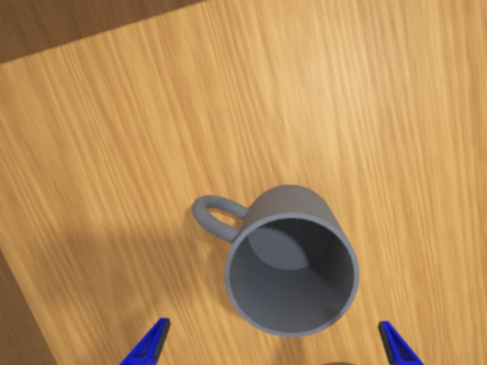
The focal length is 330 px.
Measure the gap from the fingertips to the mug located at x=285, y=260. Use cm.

15 centimeters.

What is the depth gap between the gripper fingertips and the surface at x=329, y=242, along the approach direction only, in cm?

14 centimeters.

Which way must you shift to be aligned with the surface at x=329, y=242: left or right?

Right.

